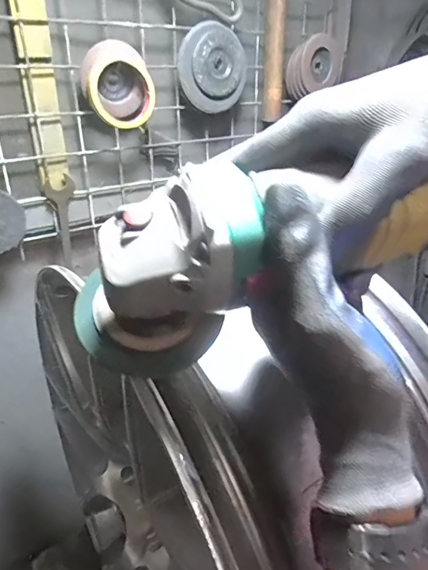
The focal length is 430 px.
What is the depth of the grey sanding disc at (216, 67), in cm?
64.4
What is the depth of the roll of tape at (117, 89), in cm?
57.8
